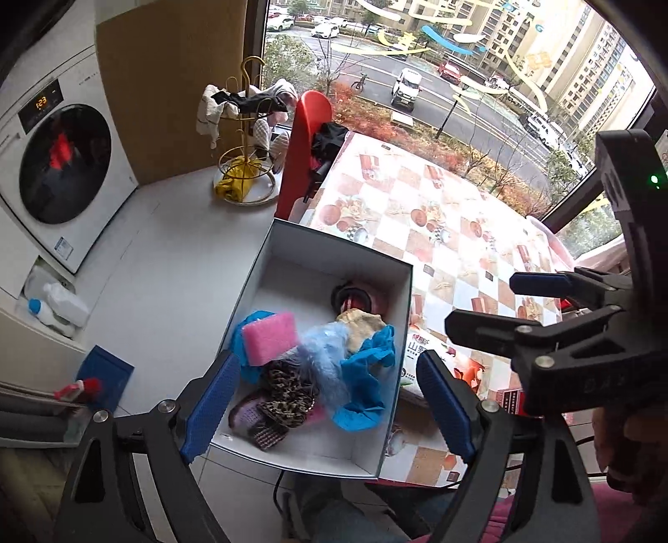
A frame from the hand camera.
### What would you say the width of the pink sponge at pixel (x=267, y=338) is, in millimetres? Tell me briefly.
The pink sponge at pixel (x=267, y=338) measures 43 mm across.

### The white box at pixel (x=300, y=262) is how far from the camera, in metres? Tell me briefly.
From the lens, the white box at pixel (x=300, y=262) is about 0.407 m away.

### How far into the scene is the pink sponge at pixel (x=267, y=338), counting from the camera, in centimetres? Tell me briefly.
The estimated depth of the pink sponge at pixel (x=267, y=338) from the camera is 25.2 cm.

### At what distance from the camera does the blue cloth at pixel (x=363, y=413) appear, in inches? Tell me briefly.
The camera is separated from the blue cloth at pixel (x=363, y=413) by 10.3 in.

